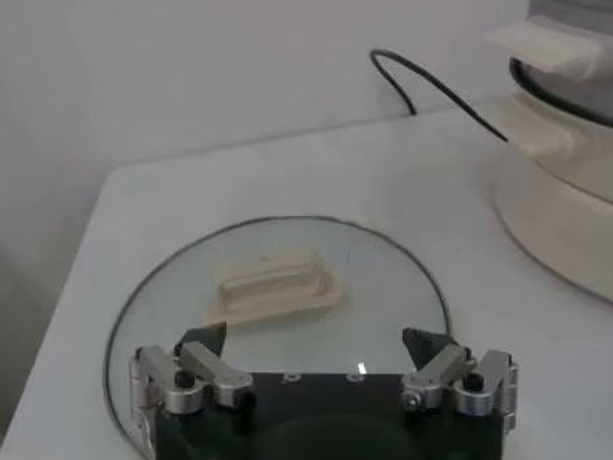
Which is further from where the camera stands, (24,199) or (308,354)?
(24,199)

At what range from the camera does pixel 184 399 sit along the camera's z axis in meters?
0.14

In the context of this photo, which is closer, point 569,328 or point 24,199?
point 569,328

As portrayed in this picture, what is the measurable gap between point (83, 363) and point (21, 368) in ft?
1.96

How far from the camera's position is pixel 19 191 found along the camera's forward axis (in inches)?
24.05

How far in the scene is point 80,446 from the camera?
0.30 meters

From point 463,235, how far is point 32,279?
0.66m

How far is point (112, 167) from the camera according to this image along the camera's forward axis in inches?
24.37

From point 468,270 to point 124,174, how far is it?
0.46m

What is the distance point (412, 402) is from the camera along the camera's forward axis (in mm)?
149

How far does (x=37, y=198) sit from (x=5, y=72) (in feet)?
0.59

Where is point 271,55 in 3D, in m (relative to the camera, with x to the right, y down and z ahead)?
(-0.046, -0.228, 0.571)

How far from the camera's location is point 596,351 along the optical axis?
1.056 feet

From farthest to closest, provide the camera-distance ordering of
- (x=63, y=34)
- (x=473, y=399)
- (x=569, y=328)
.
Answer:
(x=63, y=34) → (x=569, y=328) → (x=473, y=399)

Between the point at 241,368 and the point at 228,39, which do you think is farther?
the point at 228,39

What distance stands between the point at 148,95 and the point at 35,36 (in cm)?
14.1

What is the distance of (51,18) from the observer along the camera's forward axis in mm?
499

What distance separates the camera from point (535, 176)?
370mm

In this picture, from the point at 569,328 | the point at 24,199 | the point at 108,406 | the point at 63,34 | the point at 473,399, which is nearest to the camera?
the point at 473,399

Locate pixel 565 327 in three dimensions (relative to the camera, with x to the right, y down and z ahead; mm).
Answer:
(199, 74, 341)

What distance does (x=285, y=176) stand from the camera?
55.0 centimetres

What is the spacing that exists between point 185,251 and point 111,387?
15.4 cm

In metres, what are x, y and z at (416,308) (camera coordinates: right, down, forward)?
(0.090, 0.064, 0.361)
